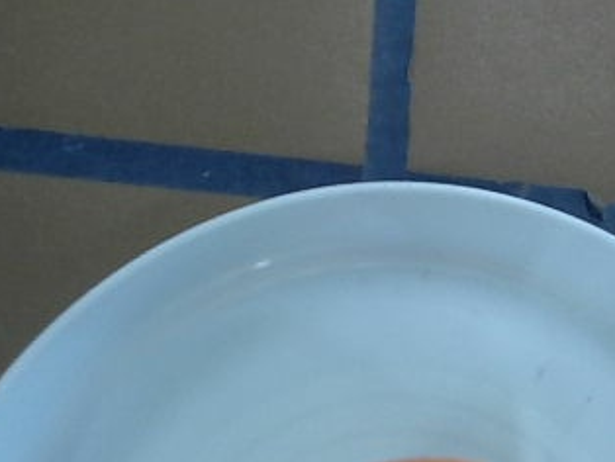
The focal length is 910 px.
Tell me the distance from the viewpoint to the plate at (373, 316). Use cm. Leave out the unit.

19.1

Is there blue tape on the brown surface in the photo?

Yes, strips of blue tape are visible on the brown surface.

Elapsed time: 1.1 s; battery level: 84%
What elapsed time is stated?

The stated elapsed time is 1.1 s.

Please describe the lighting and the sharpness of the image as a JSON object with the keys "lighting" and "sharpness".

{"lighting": "dim", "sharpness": "slightly soft"}

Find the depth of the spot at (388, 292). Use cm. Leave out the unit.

19.1

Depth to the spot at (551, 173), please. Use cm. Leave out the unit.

20.7

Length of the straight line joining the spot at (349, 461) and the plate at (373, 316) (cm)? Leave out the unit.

3.0

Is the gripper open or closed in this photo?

This cannot be determined, because no gripper fingers can be clearly identified in the view.

